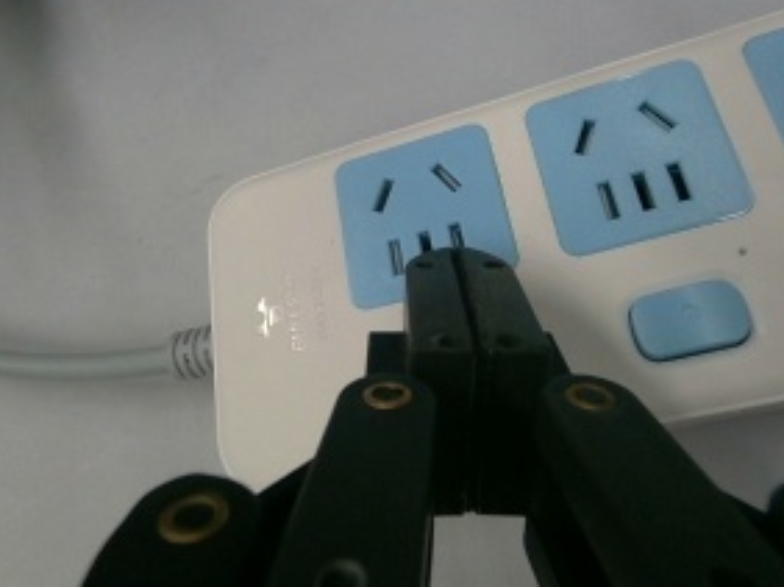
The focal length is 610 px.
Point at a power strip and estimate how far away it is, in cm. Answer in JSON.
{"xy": [721, 193], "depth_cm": 10.8}
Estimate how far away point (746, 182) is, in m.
0.11
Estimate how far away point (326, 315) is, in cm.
12.3
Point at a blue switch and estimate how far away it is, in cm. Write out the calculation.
Location: (693, 318)
Endpoints: (635, 334), (746, 306)
Span in the image = √((746 − 635)² + (334 − 306)²) = 114 px
Physical span ≈ 1.8 cm
Distance = focal length × physical span / span in the image = 610 × 1.8 / 114 = 9.6 cm
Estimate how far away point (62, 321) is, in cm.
18.2
